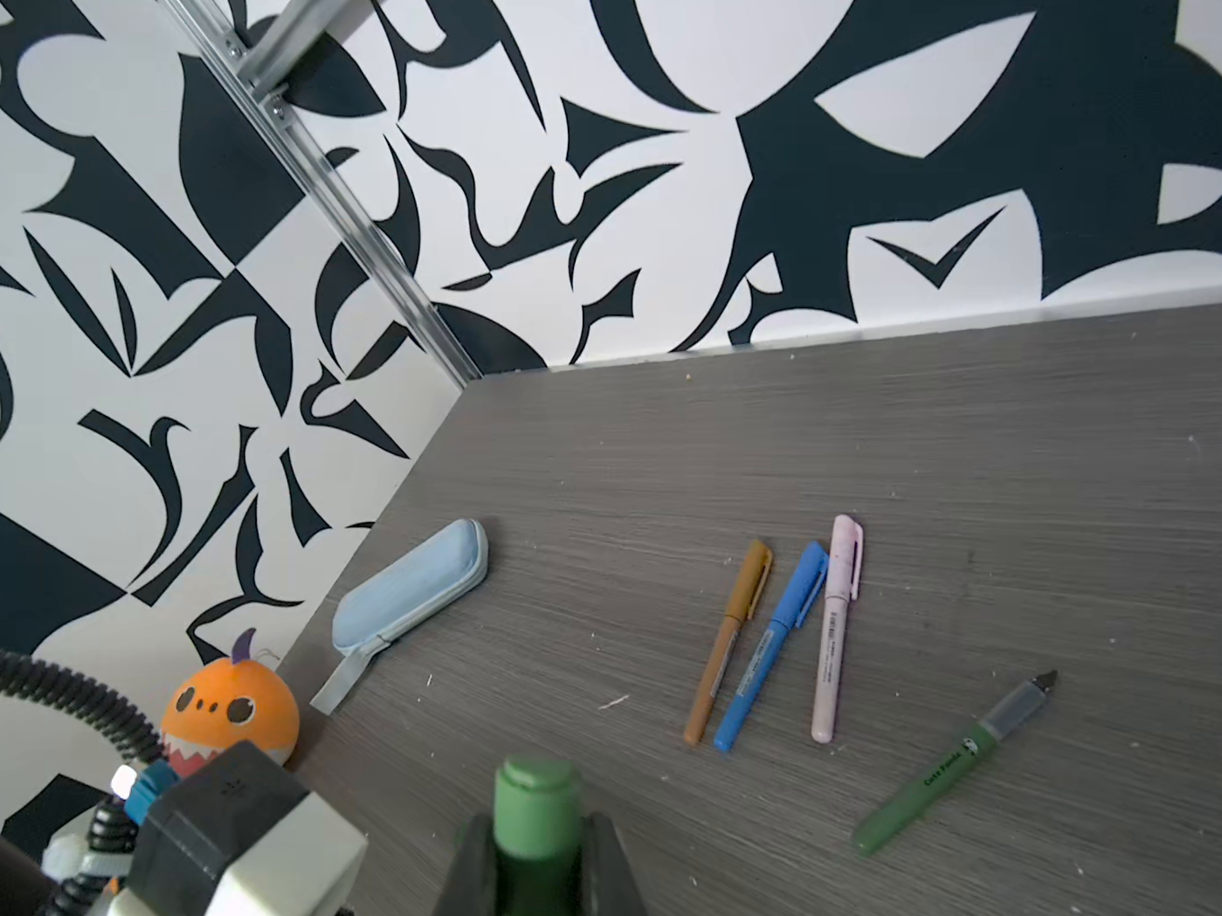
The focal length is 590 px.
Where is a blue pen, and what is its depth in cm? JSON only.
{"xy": [811, 568], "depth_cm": 37.7}
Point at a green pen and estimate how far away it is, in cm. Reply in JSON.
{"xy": [1032, 695], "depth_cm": 27.9}
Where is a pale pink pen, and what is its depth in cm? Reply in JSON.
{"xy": [845, 532], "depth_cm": 37.8}
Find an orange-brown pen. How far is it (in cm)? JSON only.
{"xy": [758, 564], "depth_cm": 39.9}
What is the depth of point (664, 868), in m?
0.33
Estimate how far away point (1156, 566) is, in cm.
28.8
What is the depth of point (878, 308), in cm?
49.4
